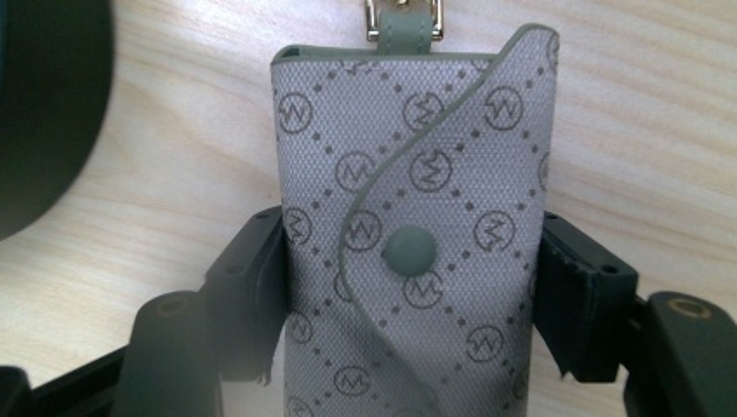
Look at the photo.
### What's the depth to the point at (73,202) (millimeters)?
~118 mm.

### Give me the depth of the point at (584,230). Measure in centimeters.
~11.0 cm.

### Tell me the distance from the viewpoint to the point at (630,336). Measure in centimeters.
~6.5 cm.

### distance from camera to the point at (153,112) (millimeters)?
~110 mm.

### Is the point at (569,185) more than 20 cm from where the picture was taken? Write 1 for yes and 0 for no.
0

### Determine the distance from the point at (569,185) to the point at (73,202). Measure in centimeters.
~15.1 cm.

